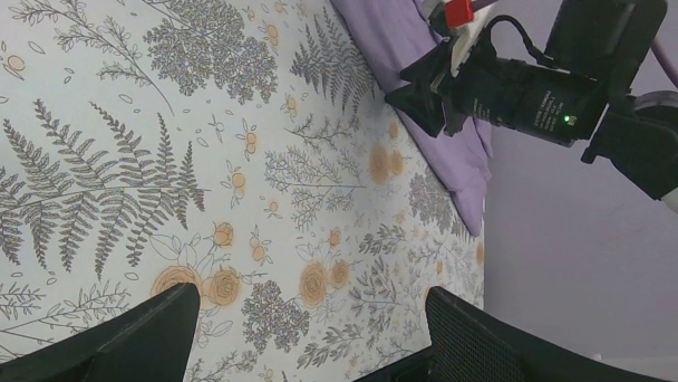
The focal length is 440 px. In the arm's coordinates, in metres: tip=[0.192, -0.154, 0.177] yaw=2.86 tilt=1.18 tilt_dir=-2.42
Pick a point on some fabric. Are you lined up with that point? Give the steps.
Fabric: at (379, 1)
Going straight down, the gripper lands at: (83, 274)
Offset right in the picture: about 0.301 m
Offset up in the picture: about 0.287 m
Picture right, in the arm's axes = (cos(yaw), sin(yaw)) = (cos(2.86), sin(2.86)) = (-0.961, 0.278)
Picture up, in the arm's axes = (-sin(yaw), cos(yaw)) = (-0.278, -0.961)
Move = offset right * picture right + offset up * picture up = 0.301 * (-0.961, 0.278) + 0.287 * (-0.278, -0.961) = (-0.369, -0.192) m
New position = tip + move = (0.192, -0.154) + (-0.369, -0.192) = (-0.177, -0.346) m
Length of the move = sqrt((-0.369)^2 + (-0.192)^2) = 0.416 m
Lined up (within 0.02 m)? 0.416 >= 0.02, so no
